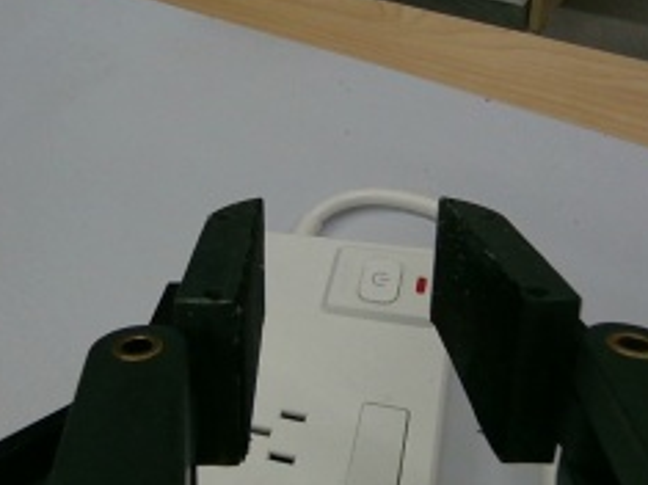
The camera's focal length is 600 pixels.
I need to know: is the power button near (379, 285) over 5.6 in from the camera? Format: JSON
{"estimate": true}
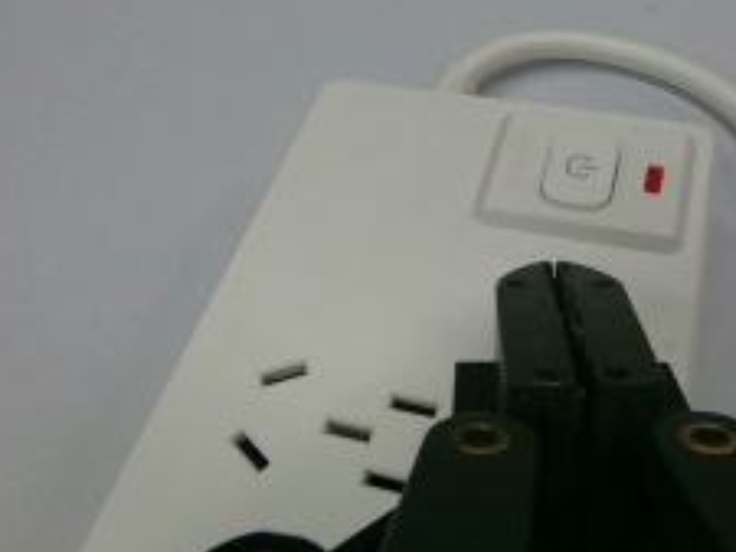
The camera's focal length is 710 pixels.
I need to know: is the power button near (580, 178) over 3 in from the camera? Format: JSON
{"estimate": true}
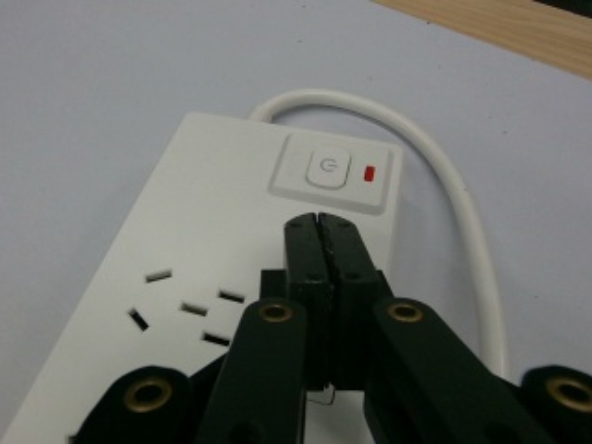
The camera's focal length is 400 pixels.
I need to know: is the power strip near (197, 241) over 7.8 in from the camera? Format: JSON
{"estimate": false}
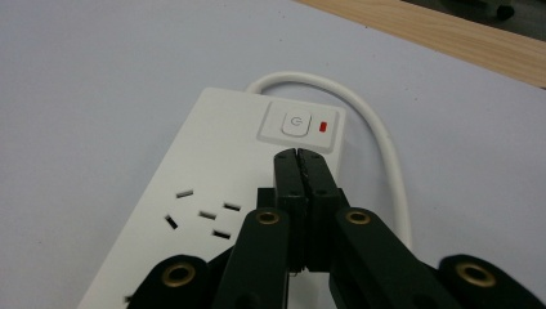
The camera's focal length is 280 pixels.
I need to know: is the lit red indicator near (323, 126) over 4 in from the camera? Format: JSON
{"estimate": true}
